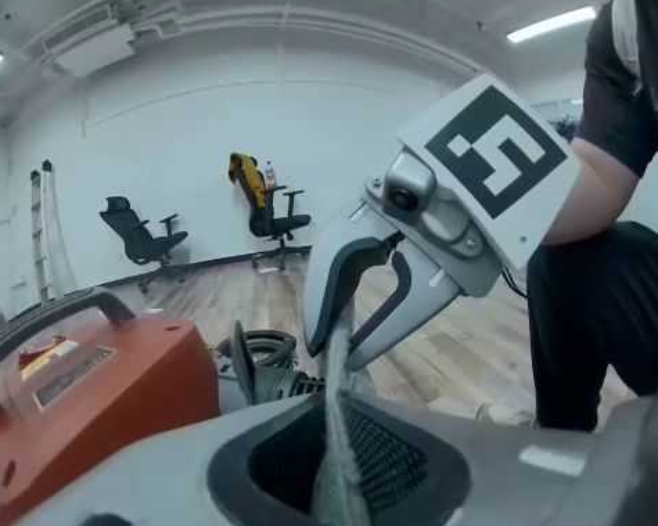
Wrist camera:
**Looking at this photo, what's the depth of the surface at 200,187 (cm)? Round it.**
215 cm

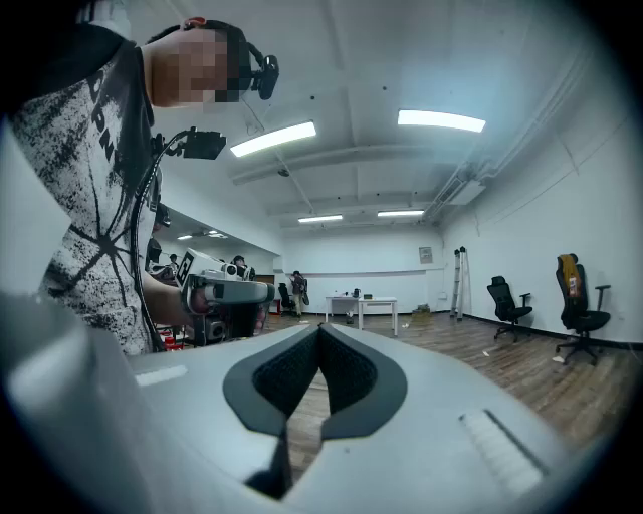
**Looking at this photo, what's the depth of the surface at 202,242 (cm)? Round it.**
632 cm

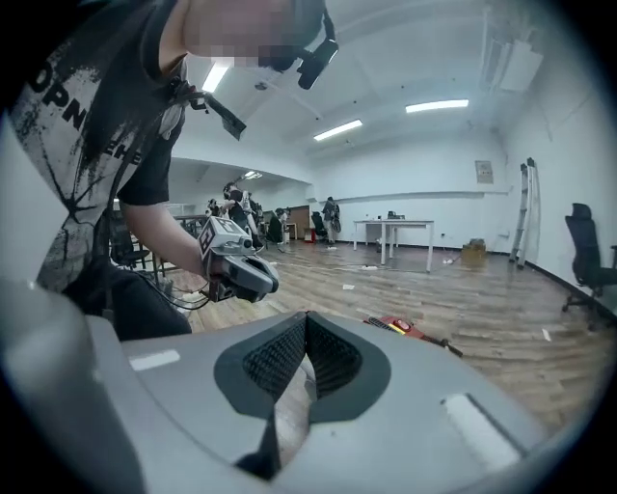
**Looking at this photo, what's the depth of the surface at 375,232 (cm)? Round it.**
413 cm

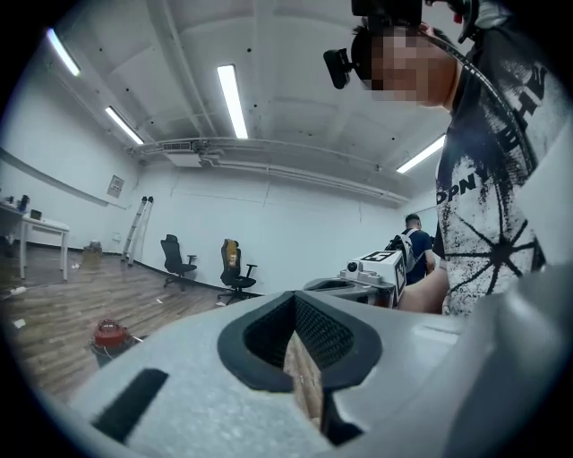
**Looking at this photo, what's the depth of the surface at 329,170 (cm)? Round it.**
323 cm

